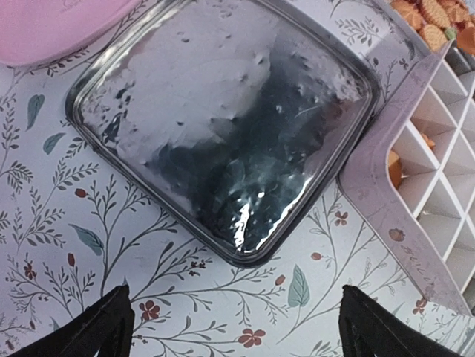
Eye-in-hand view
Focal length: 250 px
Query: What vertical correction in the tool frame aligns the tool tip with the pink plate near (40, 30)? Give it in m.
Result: 0.140 metres up
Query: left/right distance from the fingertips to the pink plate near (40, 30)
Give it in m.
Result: 0.181 metres left
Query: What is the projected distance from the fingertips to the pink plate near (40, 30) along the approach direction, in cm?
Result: 13.8 centimetres
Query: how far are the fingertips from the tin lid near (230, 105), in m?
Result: 0.125 metres
